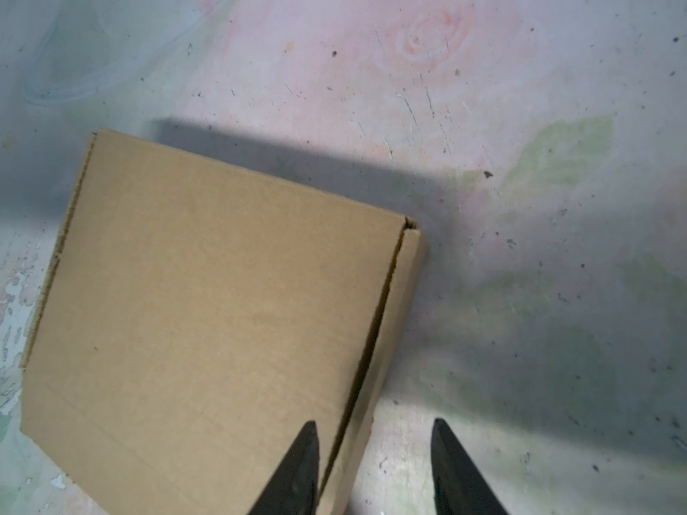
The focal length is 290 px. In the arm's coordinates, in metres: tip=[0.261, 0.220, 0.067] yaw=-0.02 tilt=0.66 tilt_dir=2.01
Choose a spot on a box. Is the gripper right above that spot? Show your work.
Box: at (219, 312)
Spot straight below the gripper: (404, 389)
Error right in the picture ≈ -0.075 m
Error up in the picture ≈ 0.037 m
Picture right, in the arm's axes = (cos(yaw), sin(yaw)) = (cos(-0.02), sin(-0.02)) = (1.000, -0.020)
Picture up, in the arm's axes = (-sin(yaw), cos(yaw)) = (0.020, 1.000)
Move = error right * picture right + error up * picture up = -0.075 * (1.000, -0.020) + 0.037 * (0.020, 1.000) = (-0.074, 0.038) m
New position = tip + move = (0.261, 0.220) + (-0.074, 0.038) = (0.187, 0.258) m
Distance to move = sqrt((-0.074)^2 + 0.038^2) = 0.083 m
Lined up (within 0.02 m)? 0.083 >= 0.02, so no
